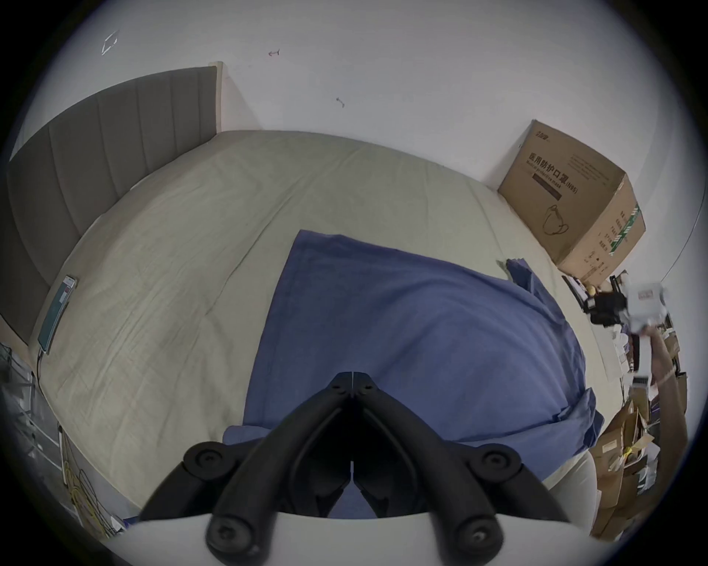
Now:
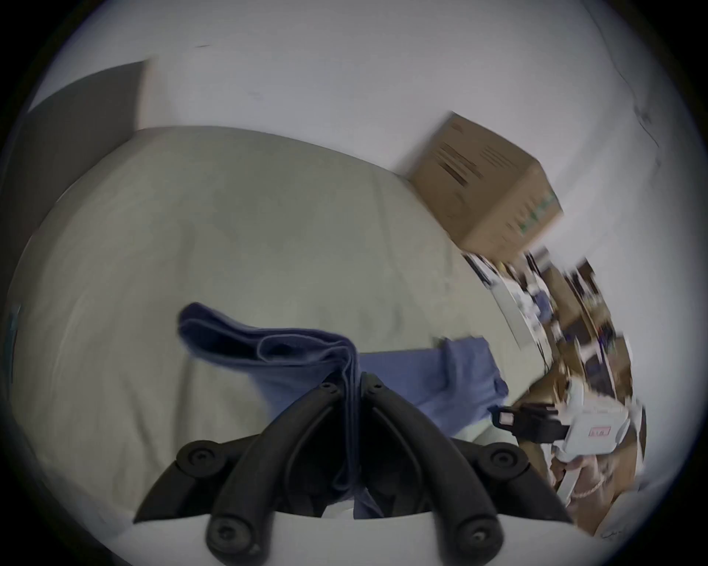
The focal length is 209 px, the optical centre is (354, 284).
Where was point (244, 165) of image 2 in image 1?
[346, 168]
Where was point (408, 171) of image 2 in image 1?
[499, 183]
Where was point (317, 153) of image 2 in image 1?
[412, 161]
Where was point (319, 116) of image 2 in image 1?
[410, 124]
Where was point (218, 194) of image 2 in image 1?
[327, 193]
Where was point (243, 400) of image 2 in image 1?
hidden
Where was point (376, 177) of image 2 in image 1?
[472, 189]
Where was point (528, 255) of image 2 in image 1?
[611, 278]
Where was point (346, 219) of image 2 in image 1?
[461, 230]
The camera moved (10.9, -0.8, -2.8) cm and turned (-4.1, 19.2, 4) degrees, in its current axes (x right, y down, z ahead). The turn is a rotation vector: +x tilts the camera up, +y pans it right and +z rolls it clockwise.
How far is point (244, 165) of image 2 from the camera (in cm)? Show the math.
In image 1: (346, 168)
Lens distortion: too large to triangulate
Depth by eye ≈ 51.5 cm
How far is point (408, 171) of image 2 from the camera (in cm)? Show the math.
In image 1: (499, 183)
Lens distortion: too large to triangulate
Depth by eye ≈ 108.5 cm
